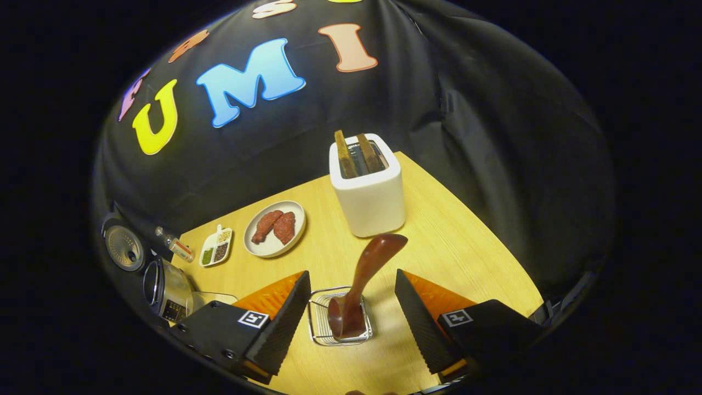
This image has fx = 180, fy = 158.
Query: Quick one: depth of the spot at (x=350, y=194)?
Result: about 0.274 m
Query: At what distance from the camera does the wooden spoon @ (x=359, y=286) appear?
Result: about 0.159 m
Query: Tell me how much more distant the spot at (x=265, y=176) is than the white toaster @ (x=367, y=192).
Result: about 0.302 m
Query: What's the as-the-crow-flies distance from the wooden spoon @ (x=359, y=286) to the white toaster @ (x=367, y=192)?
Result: about 0.163 m
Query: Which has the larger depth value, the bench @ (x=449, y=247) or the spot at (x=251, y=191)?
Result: the spot at (x=251, y=191)
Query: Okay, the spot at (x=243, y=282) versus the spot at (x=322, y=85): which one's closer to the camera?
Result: the spot at (x=243, y=282)
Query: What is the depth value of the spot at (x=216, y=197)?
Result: about 0.542 m
